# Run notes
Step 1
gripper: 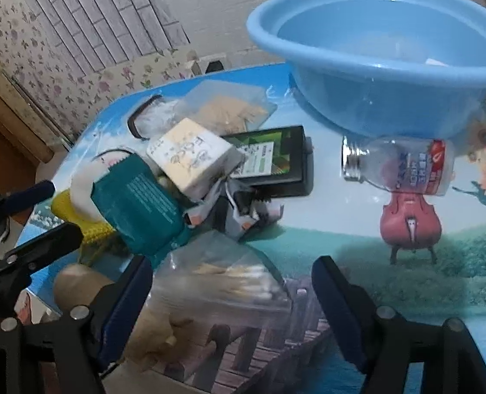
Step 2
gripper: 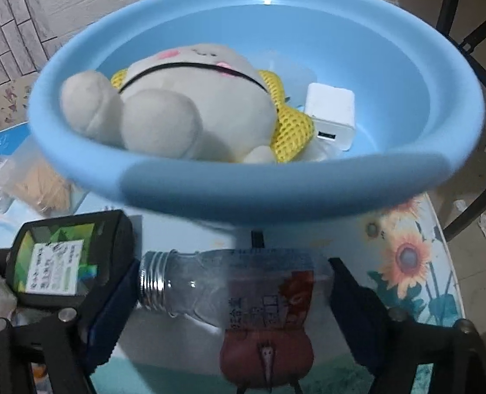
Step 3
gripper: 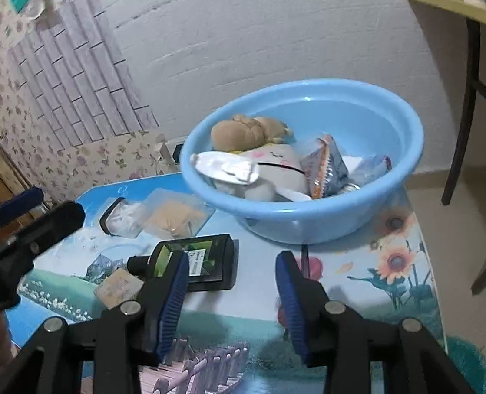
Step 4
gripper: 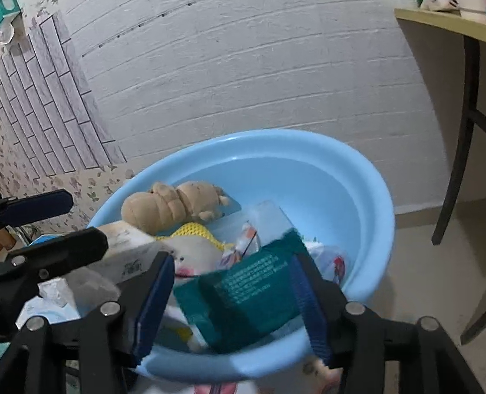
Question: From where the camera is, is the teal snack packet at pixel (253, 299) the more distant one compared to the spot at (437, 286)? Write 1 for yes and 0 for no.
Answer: 0

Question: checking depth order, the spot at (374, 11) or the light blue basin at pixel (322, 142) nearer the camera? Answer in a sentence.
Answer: Of the spot at (374, 11) and the light blue basin at pixel (322, 142), the camera is closer to the light blue basin at pixel (322, 142).

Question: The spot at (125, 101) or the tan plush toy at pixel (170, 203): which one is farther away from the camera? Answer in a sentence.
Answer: Given the spot at (125, 101) and the tan plush toy at pixel (170, 203), the farther one from the lens is the spot at (125, 101).

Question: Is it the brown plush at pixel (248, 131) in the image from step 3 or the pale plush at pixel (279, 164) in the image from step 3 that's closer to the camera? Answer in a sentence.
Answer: Of the brown plush at pixel (248, 131) in the image from step 3 and the pale plush at pixel (279, 164) in the image from step 3, the camera is closer to the pale plush.

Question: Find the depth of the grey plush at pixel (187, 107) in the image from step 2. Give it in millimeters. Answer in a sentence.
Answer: The grey plush at pixel (187, 107) in the image from step 2 sits 72 mm from the camera.

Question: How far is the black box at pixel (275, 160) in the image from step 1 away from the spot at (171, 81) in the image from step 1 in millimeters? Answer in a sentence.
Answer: Between the black box at pixel (275, 160) in the image from step 1 and the spot at (171, 81) in the image from step 1, the distance is 918 mm.

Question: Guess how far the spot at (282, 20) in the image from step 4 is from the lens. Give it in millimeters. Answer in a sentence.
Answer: Seen from the camera, the spot at (282, 20) in the image from step 4 lies at a depth of 519 mm.

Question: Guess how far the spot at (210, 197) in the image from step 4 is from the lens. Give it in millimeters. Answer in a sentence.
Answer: Seen from the camera, the spot at (210, 197) in the image from step 4 lies at a depth of 273 mm.

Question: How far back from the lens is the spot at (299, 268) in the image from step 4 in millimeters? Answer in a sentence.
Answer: The spot at (299, 268) in the image from step 4 lies at roughly 105 mm from the camera.

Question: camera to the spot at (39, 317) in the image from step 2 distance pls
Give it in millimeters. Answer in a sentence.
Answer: Along the camera's viewing axis, the spot at (39, 317) in the image from step 2 is 95 mm out.

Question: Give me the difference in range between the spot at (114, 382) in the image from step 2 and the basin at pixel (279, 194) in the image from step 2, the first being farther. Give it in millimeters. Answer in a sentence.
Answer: How much farther the spot at (114, 382) in the image from step 2 is than the basin at pixel (279, 194) in the image from step 2 from the camera: 51 mm.

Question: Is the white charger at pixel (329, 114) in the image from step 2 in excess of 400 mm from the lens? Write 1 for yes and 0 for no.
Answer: 0

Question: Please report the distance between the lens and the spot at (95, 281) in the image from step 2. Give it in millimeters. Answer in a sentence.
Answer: As far as I can tell, the spot at (95, 281) in the image from step 2 is 114 mm from the camera.

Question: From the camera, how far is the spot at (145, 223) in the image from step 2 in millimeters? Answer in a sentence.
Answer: The spot at (145, 223) in the image from step 2 lies at roughly 161 mm from the camera.

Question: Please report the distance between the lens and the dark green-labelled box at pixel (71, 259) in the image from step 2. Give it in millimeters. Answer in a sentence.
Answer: The distance from the camera to the dark green-labelled box at pixel (71, 259) in the image from step 2 comes out to 122 mm.

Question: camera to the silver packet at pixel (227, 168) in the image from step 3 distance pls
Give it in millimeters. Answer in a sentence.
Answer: The silver packet at pixel (227, 168) in the image from step 3 sits 200 mm from the camera.

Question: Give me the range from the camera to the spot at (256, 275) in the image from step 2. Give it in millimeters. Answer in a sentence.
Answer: The range from the camera to the spot at (256, 275) in the image from step 2 is 98 mm.

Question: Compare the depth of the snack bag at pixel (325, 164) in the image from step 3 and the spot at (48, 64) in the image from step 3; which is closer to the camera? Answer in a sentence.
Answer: Between the snack bag at pixel (325, 164) in the image from step 3 and the spot at (48, 64) in the image from step 3, the one more in the foreground is the snack bag at pixel (325, 164) in the image from step 3.

